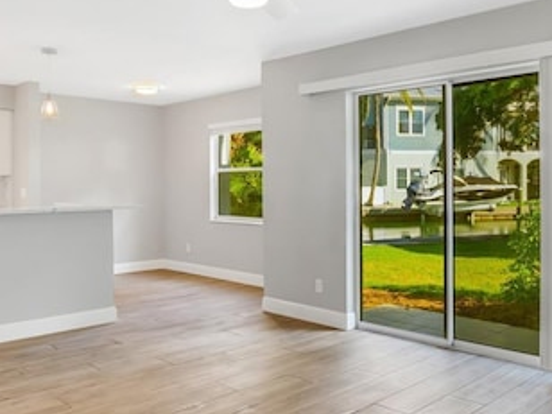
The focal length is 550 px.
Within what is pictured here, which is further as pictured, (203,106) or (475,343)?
(203,106)

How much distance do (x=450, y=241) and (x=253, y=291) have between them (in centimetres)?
314

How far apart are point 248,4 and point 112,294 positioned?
11.6ft

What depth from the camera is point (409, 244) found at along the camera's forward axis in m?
4.81

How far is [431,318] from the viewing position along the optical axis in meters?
4.69

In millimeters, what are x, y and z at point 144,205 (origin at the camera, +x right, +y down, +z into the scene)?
(-2013, -51, 8705)

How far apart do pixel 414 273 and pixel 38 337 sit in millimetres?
3312

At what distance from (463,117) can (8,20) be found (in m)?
3.65

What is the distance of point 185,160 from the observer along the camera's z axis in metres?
8.46

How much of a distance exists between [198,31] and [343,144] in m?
1.61

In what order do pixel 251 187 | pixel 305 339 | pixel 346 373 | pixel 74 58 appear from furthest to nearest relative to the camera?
pixel 251 187, pixel 74 58, pixel 305 339, pixel 346 373

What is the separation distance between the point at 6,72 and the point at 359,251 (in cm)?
458

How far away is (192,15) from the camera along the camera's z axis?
4119 millimetres

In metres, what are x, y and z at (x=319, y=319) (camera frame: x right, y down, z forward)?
(0.43, 1.05, 5.27)

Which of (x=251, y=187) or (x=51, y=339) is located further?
(x=251, y=187)

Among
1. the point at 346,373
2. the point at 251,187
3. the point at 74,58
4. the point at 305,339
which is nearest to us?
the point at 346,373

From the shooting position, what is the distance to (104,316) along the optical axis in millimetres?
5487

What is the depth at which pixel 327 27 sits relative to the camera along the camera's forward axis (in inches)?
174

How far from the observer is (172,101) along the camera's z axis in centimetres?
841

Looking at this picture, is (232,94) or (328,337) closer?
(328,337)

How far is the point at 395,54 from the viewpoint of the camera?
4536 mm

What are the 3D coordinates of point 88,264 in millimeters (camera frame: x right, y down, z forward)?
(-1753, 525, 5401)

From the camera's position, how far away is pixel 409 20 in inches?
165
